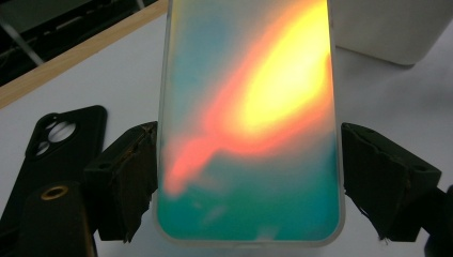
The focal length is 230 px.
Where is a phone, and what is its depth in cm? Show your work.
Position in the image: (249, 176)
Edges: (159, 122), (334, 122)
Size in the image = 334 - 159 = 175 px
Real size ≈ 7.0 cm
Depth = focal length * real size / size in the image = 230 * 7.0 / 175 = 9.2 cm
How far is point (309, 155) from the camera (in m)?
0.09
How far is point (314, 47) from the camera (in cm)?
9.7
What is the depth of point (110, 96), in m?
0.29
